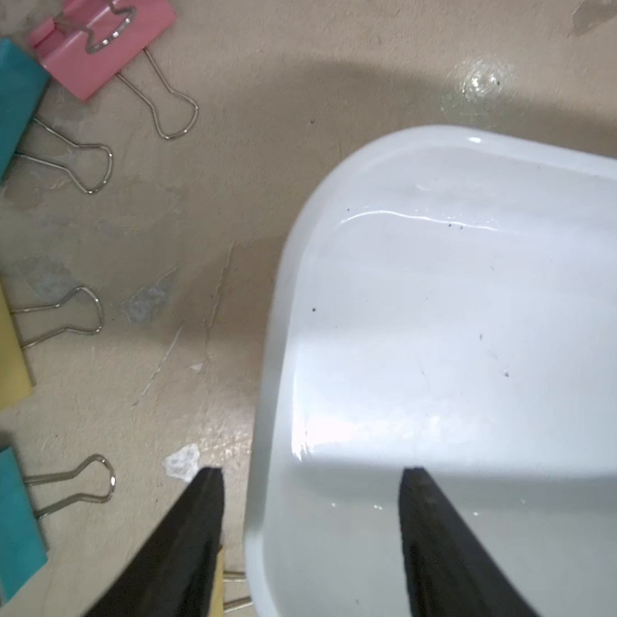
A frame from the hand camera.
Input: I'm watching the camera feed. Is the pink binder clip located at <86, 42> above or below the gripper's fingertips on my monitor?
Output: above
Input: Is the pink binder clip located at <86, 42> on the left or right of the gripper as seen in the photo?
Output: left
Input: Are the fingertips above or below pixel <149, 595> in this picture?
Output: above
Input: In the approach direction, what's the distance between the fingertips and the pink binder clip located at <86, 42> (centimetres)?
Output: 9.7
